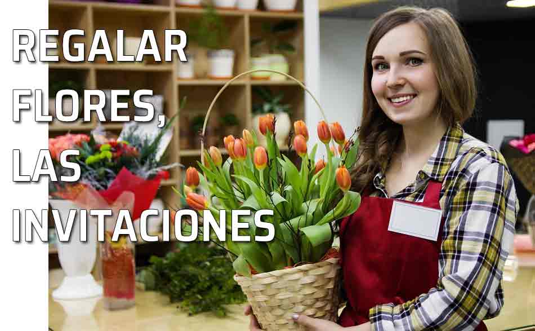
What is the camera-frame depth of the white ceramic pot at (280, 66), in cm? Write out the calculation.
Edge pixels: (278, 53), (278, 81)
Actual size across the view ≈ 16.5 cm
Size in pixels = 81 - 53 = 28 px
Focal length ≈ 620 px
Distance = focal length × actual size / size in pixels = 620 × 16.5 / 28 = 365.4 cm
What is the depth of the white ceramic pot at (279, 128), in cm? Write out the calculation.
Edge pixels: (252, 126), (291, 126)
Actual size across the view ≈ 22.7 cm
Size in pixels = 291 - 252 = 39 px
Distance = focal length × actual size / size in pixels = 620 × 22.7 / 39 = 360.9 cm
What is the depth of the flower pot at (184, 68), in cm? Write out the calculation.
Edge pixels: (188, 55), (188, 78)
Actual size across the view ≈ 13.2 cm
Size in pixels = 78 - 55 = 23 px
Distance = focal length × actual size / size in pixels = 620 × 13.2 / 23 = 355.8 cm
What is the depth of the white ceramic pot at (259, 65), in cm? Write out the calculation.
Edge pixels: (261, 55), (261, 79)
Actual size across the view ≈ 13.5 cm
Size in pixels = 79 - 55 = 24 px
Distance = focal length × actual size / size in pixels = 620 × 13.5 / 24 = 348.8 cm
